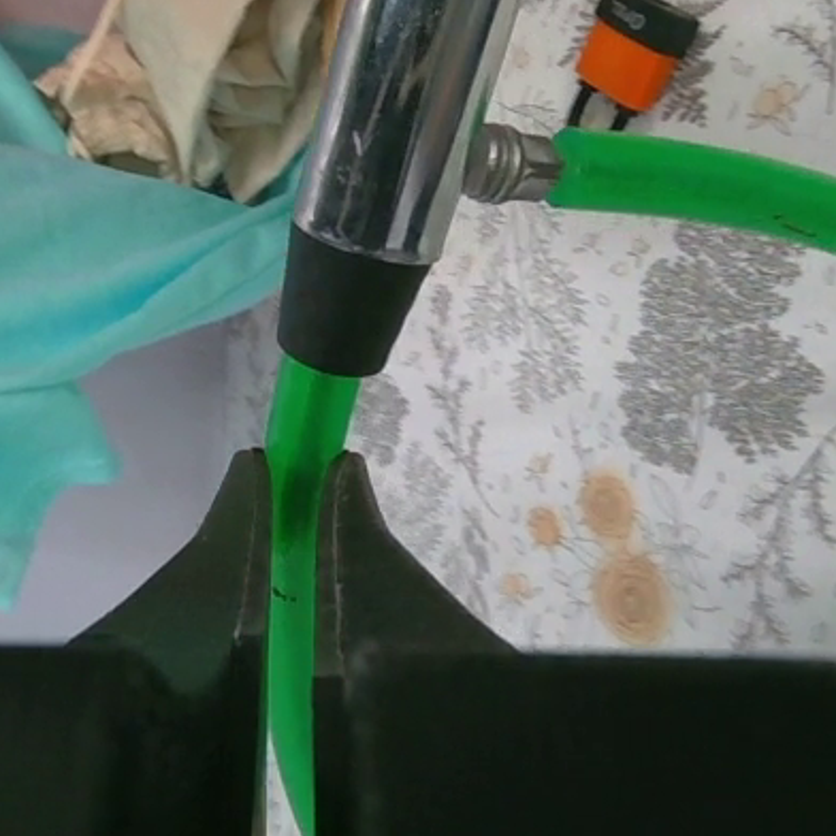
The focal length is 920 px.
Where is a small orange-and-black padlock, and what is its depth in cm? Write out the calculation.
Pixel: (634, 41)
Edge pixels: (584, 45), (666, 86)
Size in pixels = √((666 - 584)² + (86 - 45)²) = 92 px
True size ≈ 4.1 cm
Depth = focal length × true size / size in pixels = 920 × 4.1 / 92 = 41.0 cm
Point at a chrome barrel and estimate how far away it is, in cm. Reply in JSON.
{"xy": [408, 86], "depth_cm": 11.2}
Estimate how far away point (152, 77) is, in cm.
55.4
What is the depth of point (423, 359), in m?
0.519
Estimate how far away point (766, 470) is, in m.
0.351
